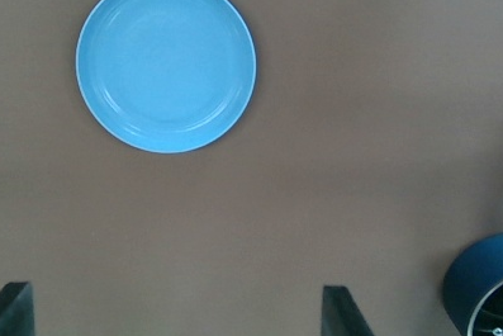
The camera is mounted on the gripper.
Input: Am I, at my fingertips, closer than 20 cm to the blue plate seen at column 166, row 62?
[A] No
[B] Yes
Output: [A]
